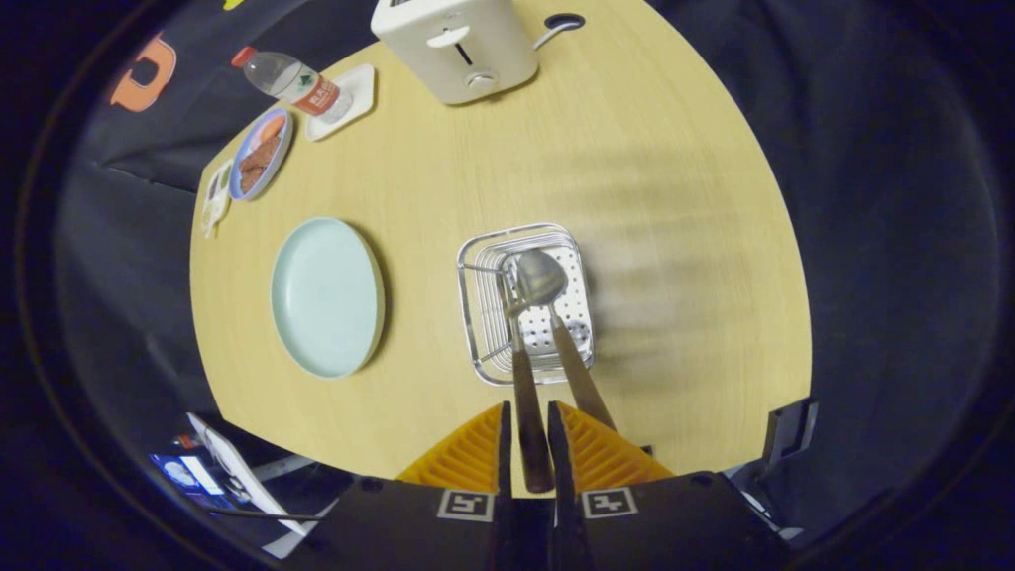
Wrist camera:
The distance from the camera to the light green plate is 327 millimetres.
